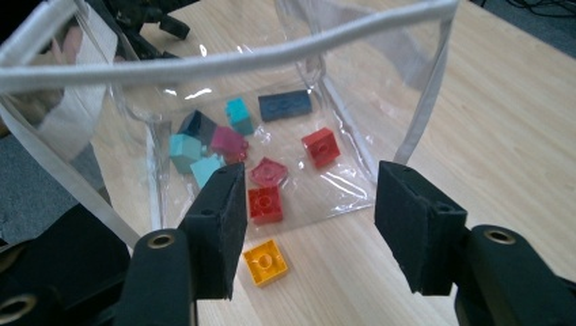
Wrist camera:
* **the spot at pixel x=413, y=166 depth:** 33 centimetres
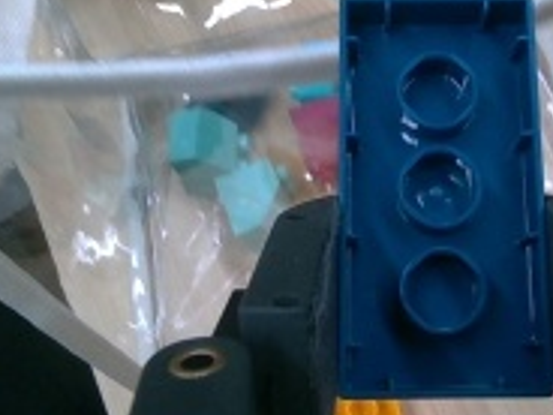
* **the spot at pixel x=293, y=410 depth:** 8 centimetres
